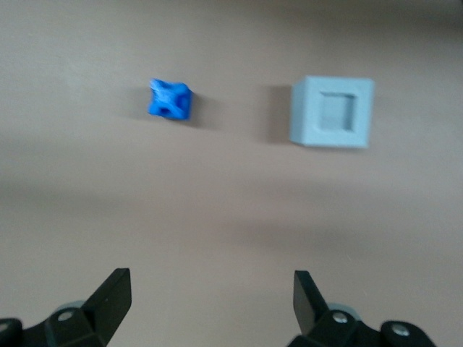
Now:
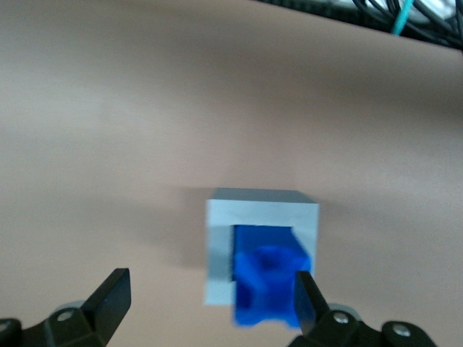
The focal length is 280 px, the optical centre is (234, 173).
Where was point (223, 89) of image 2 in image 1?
[297, 18]
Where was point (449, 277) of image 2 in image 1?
[445, 144]
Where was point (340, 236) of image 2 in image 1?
[376, 119]
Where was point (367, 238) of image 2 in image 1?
[393, 120]
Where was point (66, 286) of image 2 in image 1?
[191, 165]
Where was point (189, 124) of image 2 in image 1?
[274, 44]
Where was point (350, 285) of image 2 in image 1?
[382, 153]
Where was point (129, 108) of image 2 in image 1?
[232, 33]
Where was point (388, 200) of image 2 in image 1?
[407, 93]
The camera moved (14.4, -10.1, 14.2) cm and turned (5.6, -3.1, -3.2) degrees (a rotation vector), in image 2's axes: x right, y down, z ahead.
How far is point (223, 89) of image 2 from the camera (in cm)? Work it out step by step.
Same point in image 1: (297, 18)
Lens distortion: small
With the camera's turn undone = (297, 18) rotated by (-5.6, 3.1, 3.2) degrees = (317, 54)
Parallax in x = 317 - 223 = 94 px
Pixels from centre = 317 - 234 = 83 px
Depth = (focal length * move right - pixels from centre * move ahead) / parallax = (280 * 14.4 - 83 * 14.2) / 94 = (4032 - 1178.6) / 94 = 2853.4 / 94 = 30.4 cm
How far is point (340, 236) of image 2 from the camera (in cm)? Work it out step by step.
Same point in image 1: (376, 119)
Lens distortion: small
With the camera's turn undone = (376, 119) rotated by (-5.6, 3.1, 3.2) degrees = (396, 154)
Parallax in y = 154 - 236 = -82 px
Pixels from centre = 154 - 173 = -19 px
Depth = (focal length * move down - pixels from centre * move ahead) / parallax = (280 * (-10.1) - (-19) * 14.2) / (-82) = (-2828 - (-269.8)) / (-82) = -2558.2 / (-82) = 31.2 cm
